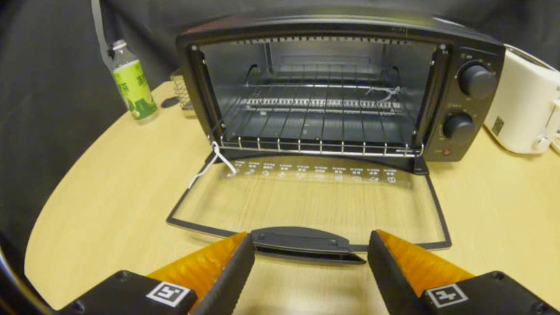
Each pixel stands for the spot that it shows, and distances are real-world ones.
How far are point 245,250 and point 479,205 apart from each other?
26.5 centimetres

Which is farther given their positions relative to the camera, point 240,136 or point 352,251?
point 240,136

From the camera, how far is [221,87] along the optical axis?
281 mm

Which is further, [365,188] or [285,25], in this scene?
[365,188]

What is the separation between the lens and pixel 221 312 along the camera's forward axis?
84mm

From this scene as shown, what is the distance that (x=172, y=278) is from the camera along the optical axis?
0.295 ft

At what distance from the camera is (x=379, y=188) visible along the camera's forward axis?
0.26 metres

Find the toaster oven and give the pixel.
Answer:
(338, 90)

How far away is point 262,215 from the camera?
25.3 cm

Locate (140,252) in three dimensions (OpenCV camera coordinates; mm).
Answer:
(-171, 128, 226)

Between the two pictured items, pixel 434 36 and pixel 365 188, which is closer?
pixel 434 36

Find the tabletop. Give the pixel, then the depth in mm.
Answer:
(512, 221), 171 mm

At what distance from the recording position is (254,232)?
18.7cm

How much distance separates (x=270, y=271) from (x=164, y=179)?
0.708 ft

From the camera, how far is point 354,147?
254 mm

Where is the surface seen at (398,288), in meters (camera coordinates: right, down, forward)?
(0.049, 0.067, 0.081)

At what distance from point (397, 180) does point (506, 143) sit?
21.8 centimetres

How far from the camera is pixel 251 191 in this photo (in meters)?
0.28

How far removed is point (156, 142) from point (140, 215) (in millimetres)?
177
